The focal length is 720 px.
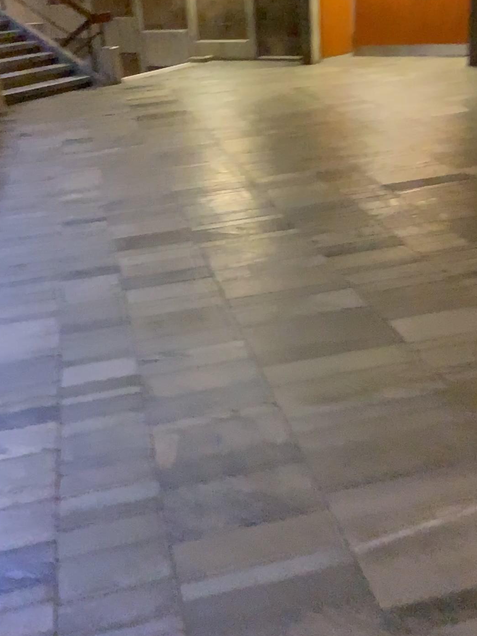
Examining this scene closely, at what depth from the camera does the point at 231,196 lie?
15.4 feet

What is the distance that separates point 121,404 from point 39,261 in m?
1.64

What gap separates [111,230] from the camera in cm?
435

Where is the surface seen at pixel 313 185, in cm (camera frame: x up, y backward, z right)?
(87, -471, 49)

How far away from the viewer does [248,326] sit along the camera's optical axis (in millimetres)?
3081

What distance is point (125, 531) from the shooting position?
2.05 metres

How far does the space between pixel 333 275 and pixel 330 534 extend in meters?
1.72

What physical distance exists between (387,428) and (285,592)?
74 centimetres

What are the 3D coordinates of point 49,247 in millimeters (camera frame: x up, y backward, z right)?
(407, -4161, -1089)

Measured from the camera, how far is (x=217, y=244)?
398cm

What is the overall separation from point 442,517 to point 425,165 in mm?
3316

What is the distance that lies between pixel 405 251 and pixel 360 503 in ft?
6.21

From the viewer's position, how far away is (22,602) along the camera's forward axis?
1.85 metres

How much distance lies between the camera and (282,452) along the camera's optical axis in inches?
90.8

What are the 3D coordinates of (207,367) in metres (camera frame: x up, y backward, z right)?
(-0.19, -2.81, -0.12)

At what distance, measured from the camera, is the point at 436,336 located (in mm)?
2877

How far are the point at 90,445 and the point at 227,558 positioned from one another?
0.70 m

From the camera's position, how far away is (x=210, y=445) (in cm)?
237
